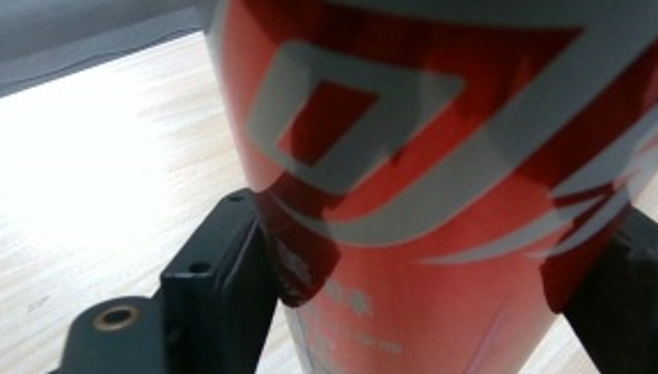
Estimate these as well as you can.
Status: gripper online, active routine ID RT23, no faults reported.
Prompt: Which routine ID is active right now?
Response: The active routine ID is RT23.

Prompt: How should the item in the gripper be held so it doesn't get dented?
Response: Gently, without squeezing hard

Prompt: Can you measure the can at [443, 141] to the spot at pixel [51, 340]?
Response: ~28.2 centimetres

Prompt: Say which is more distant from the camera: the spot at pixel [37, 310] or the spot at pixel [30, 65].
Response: the spot at pixel [30, 65]

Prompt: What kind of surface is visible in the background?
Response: A light, wood-grain surface

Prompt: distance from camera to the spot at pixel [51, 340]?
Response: ~26.9 centimetres

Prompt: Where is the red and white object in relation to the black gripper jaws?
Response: The red and white object is between the black gripper jaws.

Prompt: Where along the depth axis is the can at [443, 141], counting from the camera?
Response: ~4.6 centimetres

